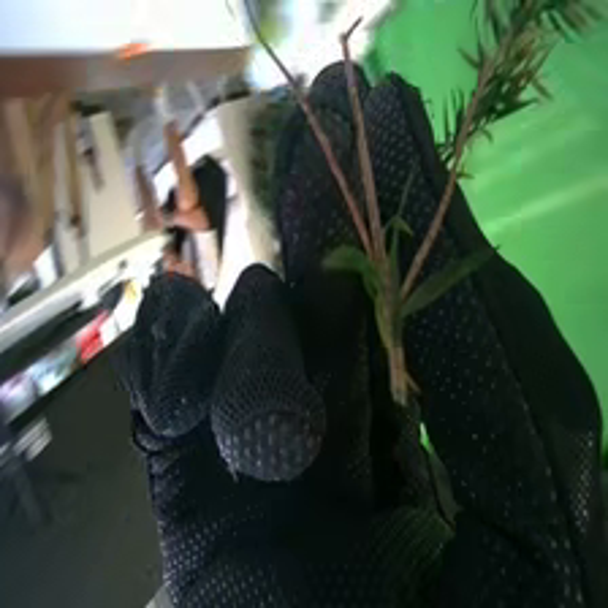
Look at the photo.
the depth at the spot at (416,36), in centimeters?
118.0 cm
Give me the range from the camera to the spot at (378,50). Use centimeters.
125.7 cm
From the camera, how far is the spot at (519,240), in centimeters?
114.6 cm
What's the depth of the spot at (438,82) in this frame, in centimeters?
117.8 cm
100 cm: is the spot at (199,267) farther than that from the camera? Return a boolean.
True
For this image, determine the depth of the spot at (251,147). Use centimeters.
303.5 cm
